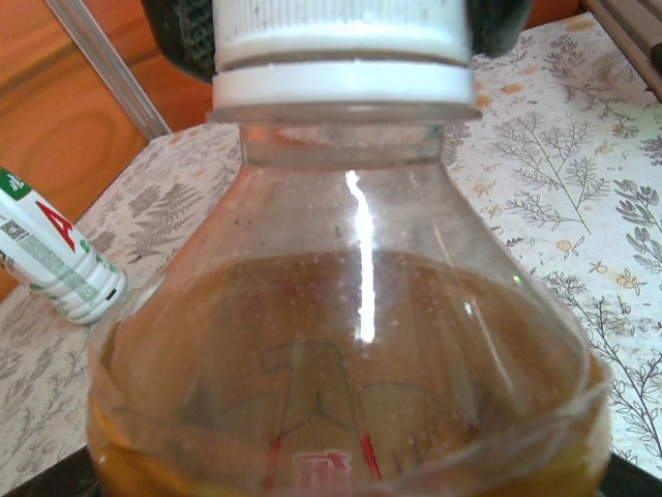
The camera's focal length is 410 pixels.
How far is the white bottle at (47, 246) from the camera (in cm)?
33.9
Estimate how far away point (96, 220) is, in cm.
57.3
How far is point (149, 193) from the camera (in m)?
0.57
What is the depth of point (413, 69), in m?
0.06
